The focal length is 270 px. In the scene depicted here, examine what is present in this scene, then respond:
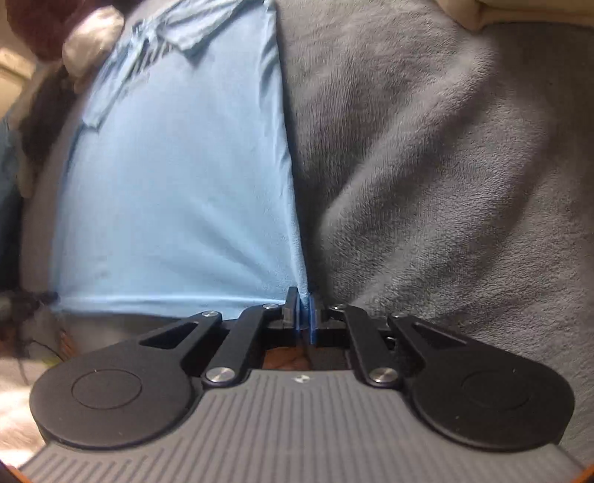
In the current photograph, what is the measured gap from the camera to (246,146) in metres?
0.217

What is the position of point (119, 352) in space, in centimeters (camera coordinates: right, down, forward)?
(-4.9, 3.3, 5.8)

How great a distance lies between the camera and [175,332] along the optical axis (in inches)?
2.99

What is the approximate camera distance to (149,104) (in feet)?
0.978

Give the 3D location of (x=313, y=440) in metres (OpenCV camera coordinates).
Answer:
(0.002, 0.038, 0.040)

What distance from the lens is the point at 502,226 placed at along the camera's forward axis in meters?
0.136

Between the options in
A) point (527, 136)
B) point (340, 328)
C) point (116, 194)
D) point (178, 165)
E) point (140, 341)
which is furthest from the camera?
point (116, 194)

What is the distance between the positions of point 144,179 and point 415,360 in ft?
1.000

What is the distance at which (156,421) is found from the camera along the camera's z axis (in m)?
0.039

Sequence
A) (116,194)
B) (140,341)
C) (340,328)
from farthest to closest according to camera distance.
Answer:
(116,194) > (340,328) > (140,341)

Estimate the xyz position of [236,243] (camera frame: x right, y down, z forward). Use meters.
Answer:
(-0.048, 0.010, 0.205)

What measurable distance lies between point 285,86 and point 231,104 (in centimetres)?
5.6

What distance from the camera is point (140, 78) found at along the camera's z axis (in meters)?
0.329

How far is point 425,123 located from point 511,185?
70 mm

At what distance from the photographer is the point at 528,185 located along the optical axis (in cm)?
13.0

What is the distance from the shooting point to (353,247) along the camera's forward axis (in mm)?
171

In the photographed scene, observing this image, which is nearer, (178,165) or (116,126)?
(178,165)

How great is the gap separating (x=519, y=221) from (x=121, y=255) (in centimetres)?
37.0

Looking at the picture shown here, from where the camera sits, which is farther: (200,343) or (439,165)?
(439,165)

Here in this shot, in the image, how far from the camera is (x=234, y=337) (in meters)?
0.074

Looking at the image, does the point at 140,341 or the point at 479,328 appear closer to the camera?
the point at 140,341

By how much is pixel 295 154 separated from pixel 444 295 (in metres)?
0.138

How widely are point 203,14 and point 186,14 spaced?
0.047m
